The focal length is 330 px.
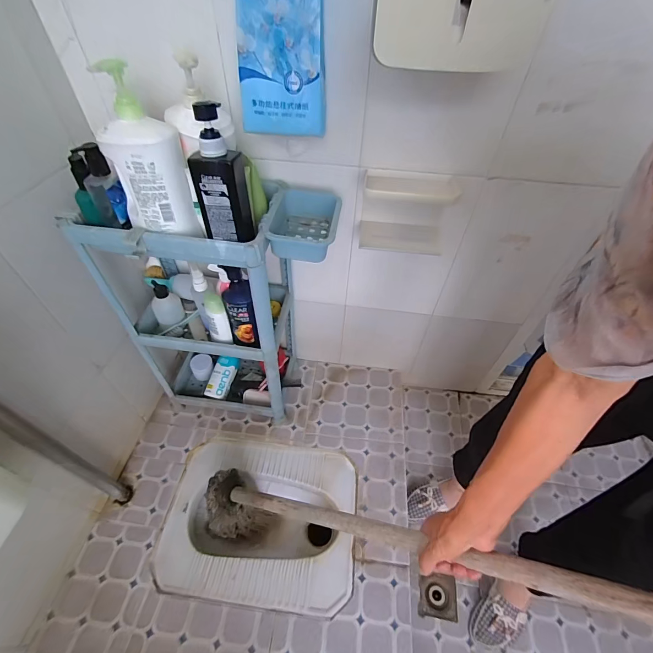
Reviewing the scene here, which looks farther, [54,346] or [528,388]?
[54,346]

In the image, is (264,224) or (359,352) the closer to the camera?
(264,224)

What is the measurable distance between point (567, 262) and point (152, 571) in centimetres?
122.5

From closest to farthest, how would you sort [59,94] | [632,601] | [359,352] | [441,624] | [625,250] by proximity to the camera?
[625,250], [632,601], [59,94], [441,624], [359,352]

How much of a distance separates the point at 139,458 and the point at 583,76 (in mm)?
1316

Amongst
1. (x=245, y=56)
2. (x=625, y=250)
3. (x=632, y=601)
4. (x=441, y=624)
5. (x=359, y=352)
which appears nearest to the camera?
(x=625, y=250)

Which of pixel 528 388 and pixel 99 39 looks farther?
pixel 99 39

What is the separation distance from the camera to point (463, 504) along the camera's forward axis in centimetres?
42.6

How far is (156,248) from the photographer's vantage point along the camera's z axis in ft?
1.922

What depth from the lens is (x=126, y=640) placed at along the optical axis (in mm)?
725

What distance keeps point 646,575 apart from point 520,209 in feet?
2.408

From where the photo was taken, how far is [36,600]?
0.735 metres

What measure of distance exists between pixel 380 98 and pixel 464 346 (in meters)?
0.731

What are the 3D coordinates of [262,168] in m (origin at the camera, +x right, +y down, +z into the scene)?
(-0.137, -0.338, 0.714)

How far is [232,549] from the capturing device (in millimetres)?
872

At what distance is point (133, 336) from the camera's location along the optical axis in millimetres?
796

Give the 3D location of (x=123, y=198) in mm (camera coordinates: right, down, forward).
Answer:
(-359, -226, 592)

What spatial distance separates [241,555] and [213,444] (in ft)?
0.984

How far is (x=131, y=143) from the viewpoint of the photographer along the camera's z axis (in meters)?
0.484

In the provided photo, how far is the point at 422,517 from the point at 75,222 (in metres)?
1.064

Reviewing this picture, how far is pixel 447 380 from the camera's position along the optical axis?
1.207 m

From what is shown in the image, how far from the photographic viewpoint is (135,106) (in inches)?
19.24

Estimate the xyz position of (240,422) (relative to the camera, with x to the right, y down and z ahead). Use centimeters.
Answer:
(-27.3, 30.4, 106.1)
